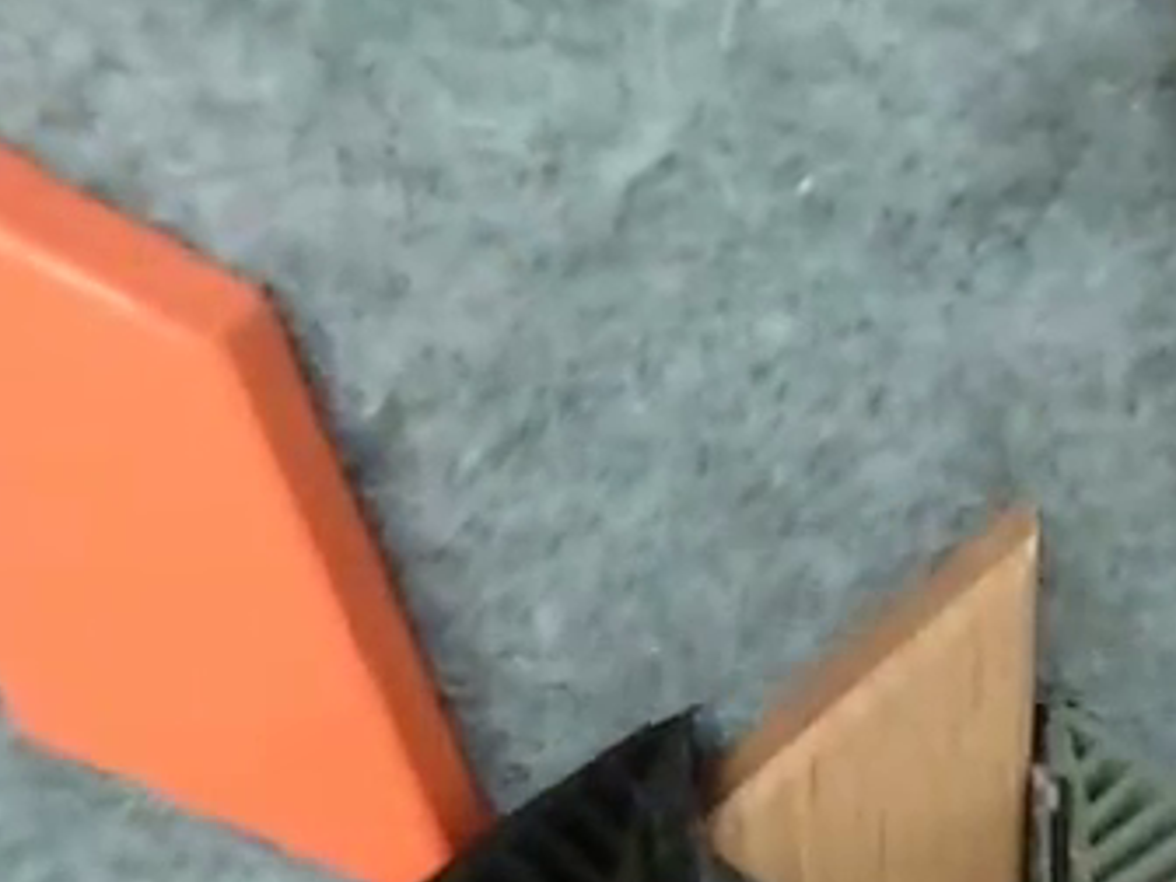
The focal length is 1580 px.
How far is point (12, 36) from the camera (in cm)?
9.1
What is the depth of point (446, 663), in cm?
11.5
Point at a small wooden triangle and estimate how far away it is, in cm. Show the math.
Position in the image: (908, 778)
Edge pixels: (719, 775), (1027, 780)
Size in the image = sqrt((1027 - 719)^2 + (780 - 775)^2) = 308 px
Actual size ≈ 2.2 cm
Distance = focal length * actual size / size in the image = 1580 * 2.2 / 308 = 11.3 cm
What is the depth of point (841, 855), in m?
0.113
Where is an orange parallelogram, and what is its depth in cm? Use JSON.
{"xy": [85, 446], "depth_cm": 9.4}
